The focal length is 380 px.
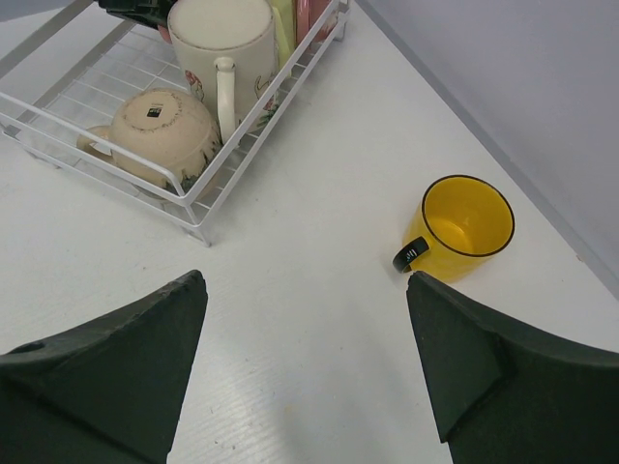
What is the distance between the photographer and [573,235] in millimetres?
455

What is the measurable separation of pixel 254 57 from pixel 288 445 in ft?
1.180

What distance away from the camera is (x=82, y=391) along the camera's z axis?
6.9 centimetres

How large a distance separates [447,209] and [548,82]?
0.602 feet

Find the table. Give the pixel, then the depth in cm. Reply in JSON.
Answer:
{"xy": [338, 251], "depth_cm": 42.4}

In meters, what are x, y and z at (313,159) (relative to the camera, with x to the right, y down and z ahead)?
(0.004, -0.095, 0.480)

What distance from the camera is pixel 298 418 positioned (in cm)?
34.6

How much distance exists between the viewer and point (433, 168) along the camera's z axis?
483mm

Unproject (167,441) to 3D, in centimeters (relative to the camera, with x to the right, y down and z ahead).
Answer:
(-4.2, 6.1, 11.1)

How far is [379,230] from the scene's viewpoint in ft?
1.439

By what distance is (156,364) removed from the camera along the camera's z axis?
0.101 metres

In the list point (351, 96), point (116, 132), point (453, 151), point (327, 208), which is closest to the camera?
point (116, 132)

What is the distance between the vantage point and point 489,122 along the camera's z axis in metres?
0.516

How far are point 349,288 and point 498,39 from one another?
0.354m

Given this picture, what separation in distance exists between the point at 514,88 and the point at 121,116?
446 mm

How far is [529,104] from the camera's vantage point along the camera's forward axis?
1.484 feet

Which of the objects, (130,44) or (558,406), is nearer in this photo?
(558,406)

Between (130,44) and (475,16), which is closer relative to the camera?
(475,16)
